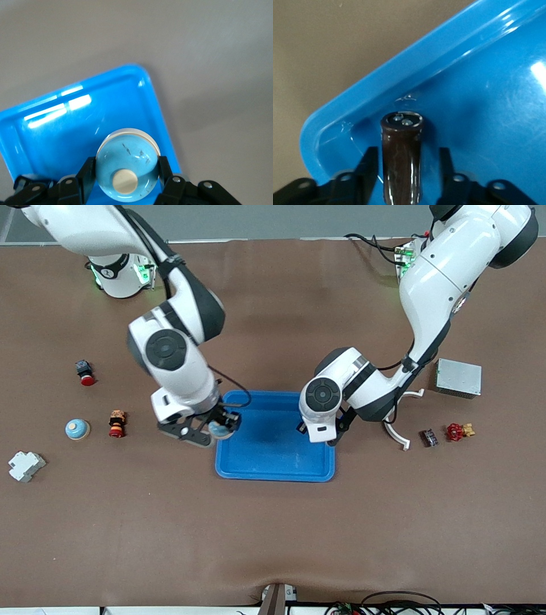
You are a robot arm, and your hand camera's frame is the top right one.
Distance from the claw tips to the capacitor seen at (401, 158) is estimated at 2.8 cm.
